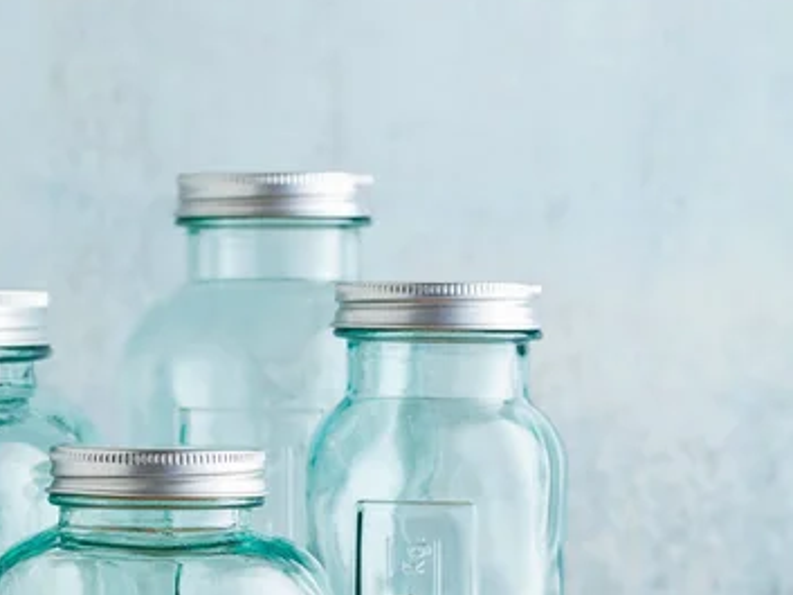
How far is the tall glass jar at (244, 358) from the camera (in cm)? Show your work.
Opposite edges: (349, 172), (258, 526)
True span ≈ 11.5 cm
Span in the image = √((349 − 258)² + (526 − 172)²) = 366 px
Focal length ≈ 4620 px
Distance from the camera = focal length × true span ÷ span in the image = 4620 × 11.5 ÷ 366 = 145.2 cm
